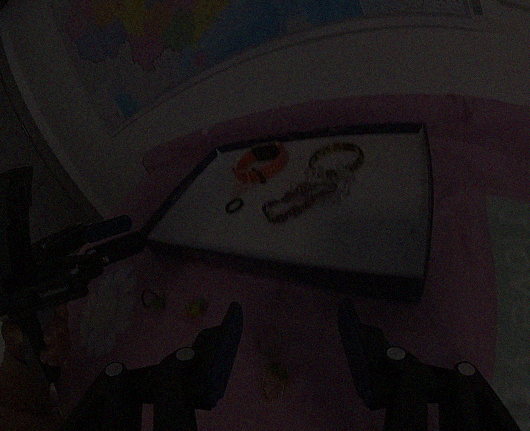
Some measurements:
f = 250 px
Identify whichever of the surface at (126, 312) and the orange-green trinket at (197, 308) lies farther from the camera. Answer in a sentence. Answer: Depth comparison of the surface at (126, 312) and the orange-green trinket at (197, 308): the farther is the surface at (126, 312).
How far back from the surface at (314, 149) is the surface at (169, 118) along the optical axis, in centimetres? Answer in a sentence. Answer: The surface at (169, 118) is farther from the camera than the surface at (314, 149) by 22.2cm.
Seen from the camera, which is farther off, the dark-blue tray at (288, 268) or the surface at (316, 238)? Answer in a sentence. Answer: Depth comparison of the dark-blue tray at (288, 268) and the surface at (316, 238): the farther is the surface at (316, 238).
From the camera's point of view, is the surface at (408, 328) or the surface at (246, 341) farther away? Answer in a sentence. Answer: Of the surface at (246, 341) and the surface at (408, 328), the one with the larger depth is the surface at (246, 341).
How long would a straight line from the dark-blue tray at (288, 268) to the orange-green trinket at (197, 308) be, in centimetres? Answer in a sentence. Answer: The distance of the dark-blue tray at (288, 268) from the orange-green trinket at (197, 308) is about 8.5cm.
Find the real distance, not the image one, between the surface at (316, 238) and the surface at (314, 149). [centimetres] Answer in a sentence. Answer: The Euclidean distance from the surface at (316, 238) to the surface at (314, 149) measures 13.8cm.
